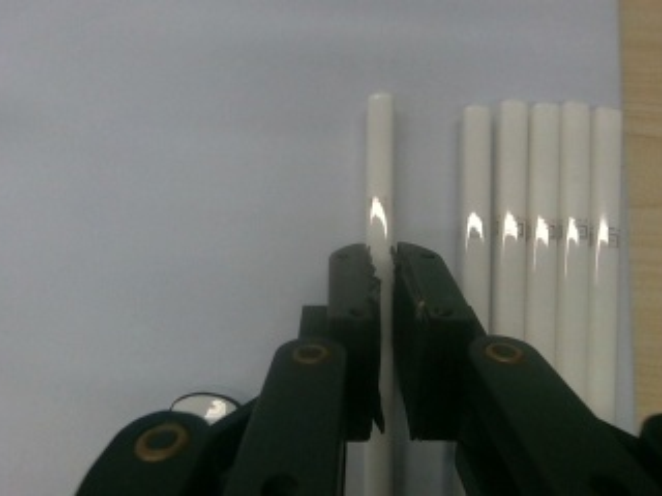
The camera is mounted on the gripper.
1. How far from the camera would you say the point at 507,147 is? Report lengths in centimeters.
11.4 centimeters
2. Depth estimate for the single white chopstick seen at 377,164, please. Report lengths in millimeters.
122 millimeters
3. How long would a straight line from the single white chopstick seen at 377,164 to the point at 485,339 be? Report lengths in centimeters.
6.4 centimeters
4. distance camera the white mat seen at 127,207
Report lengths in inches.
4.8 inches
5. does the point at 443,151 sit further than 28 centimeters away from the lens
No
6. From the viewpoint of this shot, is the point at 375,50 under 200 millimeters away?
Yes
